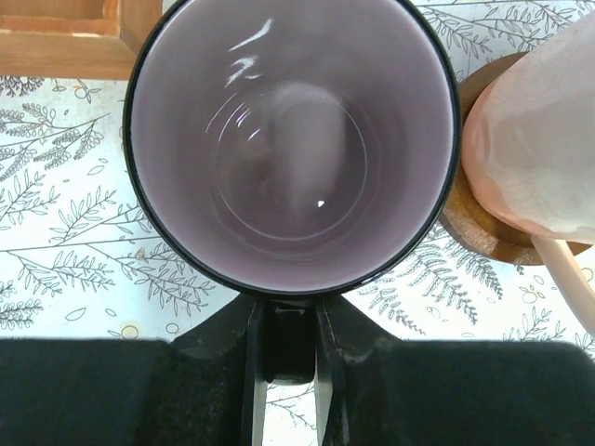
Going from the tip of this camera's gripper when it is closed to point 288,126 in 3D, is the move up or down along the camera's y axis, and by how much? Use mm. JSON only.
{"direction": "up", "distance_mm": 58}

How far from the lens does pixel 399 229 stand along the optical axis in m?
0.103

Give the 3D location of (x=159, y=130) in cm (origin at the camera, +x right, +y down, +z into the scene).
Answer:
(-4.0, -2.8, 10.2)

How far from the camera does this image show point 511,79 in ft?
0.464

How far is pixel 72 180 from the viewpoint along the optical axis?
183 mm

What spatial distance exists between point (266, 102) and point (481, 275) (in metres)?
0.145

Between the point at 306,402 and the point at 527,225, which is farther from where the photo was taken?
the point at 306,402

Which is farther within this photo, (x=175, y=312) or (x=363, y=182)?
(x=175, y=312)

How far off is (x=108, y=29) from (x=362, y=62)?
97mm

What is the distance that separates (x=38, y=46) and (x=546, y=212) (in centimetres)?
20.8

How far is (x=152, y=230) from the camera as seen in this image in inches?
7.34

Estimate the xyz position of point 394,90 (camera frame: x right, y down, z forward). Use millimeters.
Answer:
(30, -43, 112)

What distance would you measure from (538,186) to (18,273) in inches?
9.45

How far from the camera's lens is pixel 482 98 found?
16.3 cm

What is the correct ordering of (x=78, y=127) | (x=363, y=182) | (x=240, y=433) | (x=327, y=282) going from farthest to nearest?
1. (x=78, y=127)
2. (x=363, y=182)
3. (x=327, y=282)
4. (x=240, y=433)

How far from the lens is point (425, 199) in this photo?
98 mm

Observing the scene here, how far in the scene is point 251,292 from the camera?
94 millimetres

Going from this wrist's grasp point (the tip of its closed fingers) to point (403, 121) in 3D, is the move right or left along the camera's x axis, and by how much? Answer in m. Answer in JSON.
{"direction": "right", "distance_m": 0.037}

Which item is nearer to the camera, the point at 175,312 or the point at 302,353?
the point at 302,353

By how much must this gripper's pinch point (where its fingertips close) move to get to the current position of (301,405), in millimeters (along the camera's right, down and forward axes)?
(5, 77, 45)

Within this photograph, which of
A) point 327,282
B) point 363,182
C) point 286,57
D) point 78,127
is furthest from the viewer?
point 78,127

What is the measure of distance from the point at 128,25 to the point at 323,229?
11.3 centimetres

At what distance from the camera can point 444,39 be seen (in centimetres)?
18.9

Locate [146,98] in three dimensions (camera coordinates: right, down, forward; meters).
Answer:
(-0.041, -0.034, 0.096)

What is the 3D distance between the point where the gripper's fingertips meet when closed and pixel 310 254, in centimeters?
2.2

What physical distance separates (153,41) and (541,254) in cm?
17.8

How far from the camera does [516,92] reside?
0.442 feet
